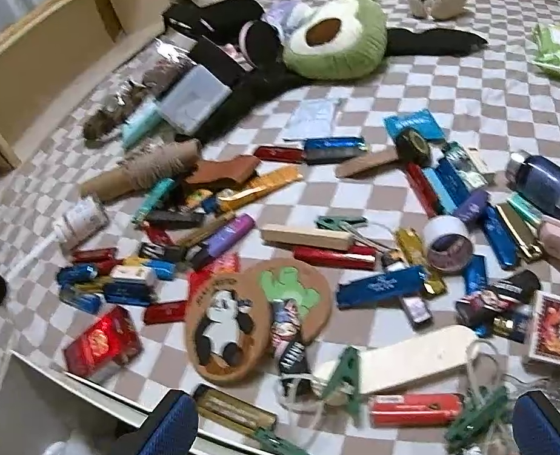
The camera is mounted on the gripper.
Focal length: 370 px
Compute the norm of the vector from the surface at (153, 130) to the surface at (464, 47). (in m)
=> The distance is about 0.574 m.
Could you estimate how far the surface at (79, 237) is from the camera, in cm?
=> The depth is 48.8 cm.
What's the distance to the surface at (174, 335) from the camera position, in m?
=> It's roughly 0.356 m from the lens.
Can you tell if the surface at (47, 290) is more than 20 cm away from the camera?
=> Yep.
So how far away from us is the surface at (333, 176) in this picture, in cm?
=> Estimated at 44.0 cm.
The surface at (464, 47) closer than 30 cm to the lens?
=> Nope.
